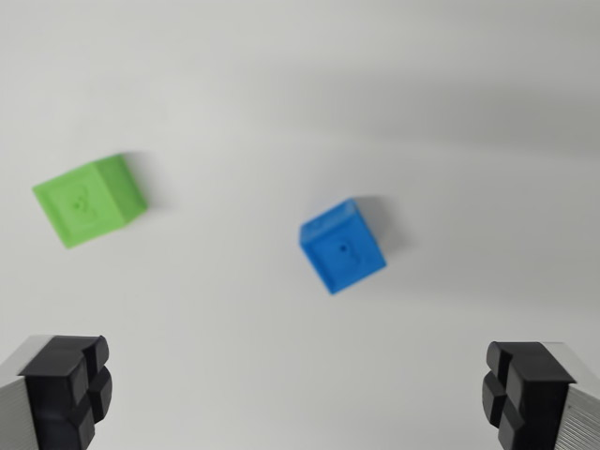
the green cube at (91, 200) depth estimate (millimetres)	376
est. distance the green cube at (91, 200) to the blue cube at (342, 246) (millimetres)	202
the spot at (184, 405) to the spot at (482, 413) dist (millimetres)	299
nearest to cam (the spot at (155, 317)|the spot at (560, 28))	spot at (560, 28)
